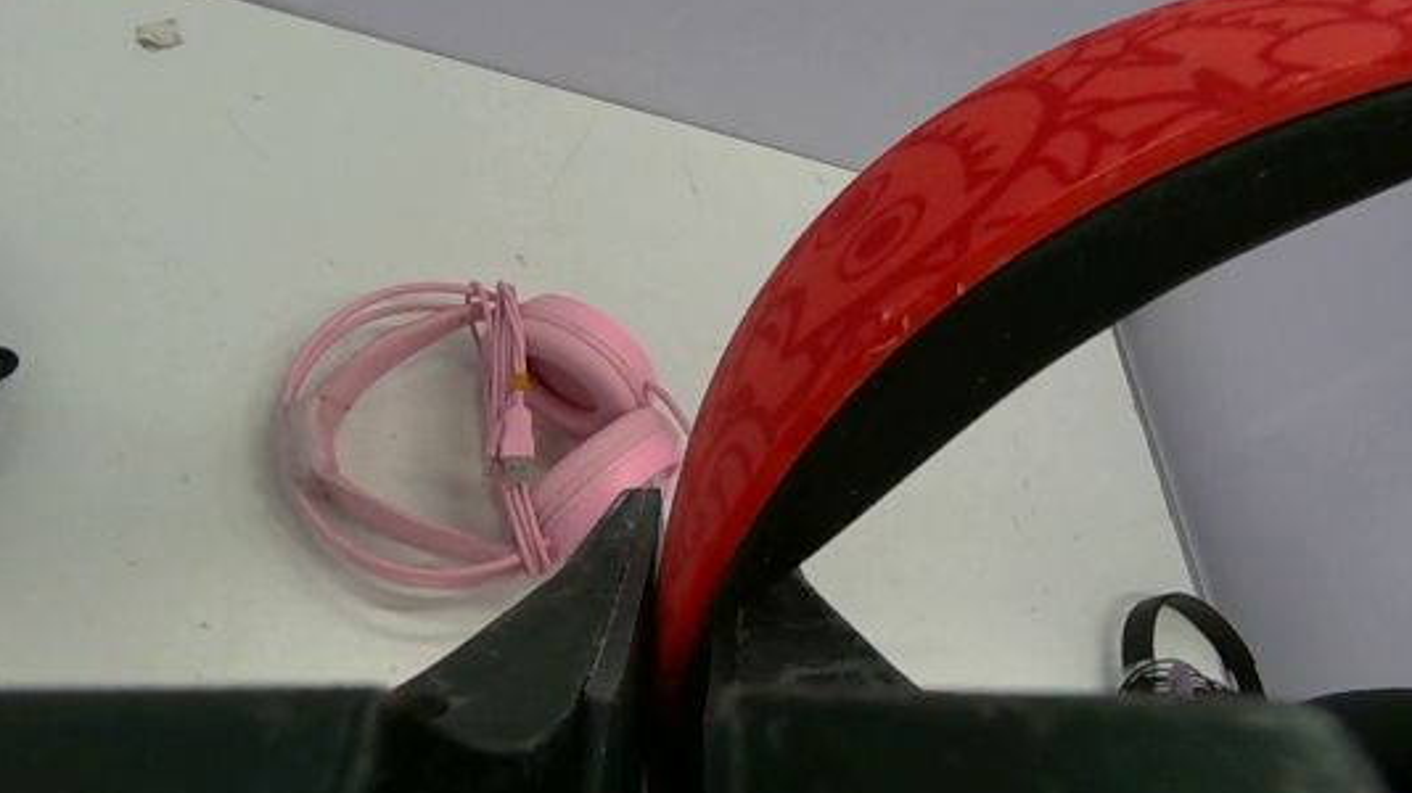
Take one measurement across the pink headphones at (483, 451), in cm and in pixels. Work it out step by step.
Actual size ~ 17.0 cm
Endpoints: (483, 289), (483, 580)
Size in pixels = 580 - 289 = 291 px
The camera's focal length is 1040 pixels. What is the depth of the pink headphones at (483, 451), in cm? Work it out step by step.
Distance from the camera = focal length * actual size / size in pixels = 1040 * 17.0 / 291 = 60.8 cm
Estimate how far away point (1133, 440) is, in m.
0.945
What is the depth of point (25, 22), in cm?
62.4
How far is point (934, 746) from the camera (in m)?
0.031
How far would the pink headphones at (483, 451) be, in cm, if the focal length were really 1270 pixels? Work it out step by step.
Distance from the camera = focal length * actual size / size in pixels = 1270 * 17.0 / 291 = 74.2 cm
